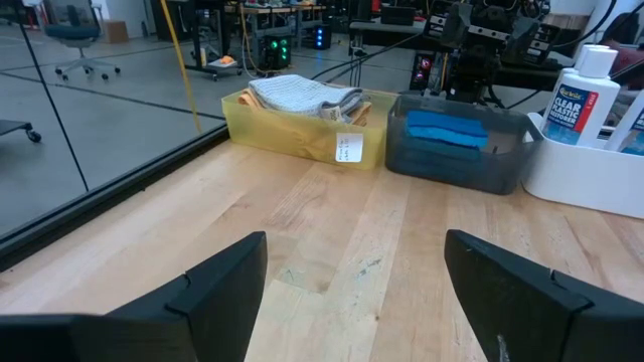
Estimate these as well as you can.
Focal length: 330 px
lateral offset of the sponge at x=447, y=128 from the gripper fingers in m? A rough figure will do. Tell me briefly. Answer: That's 0.15 m right.
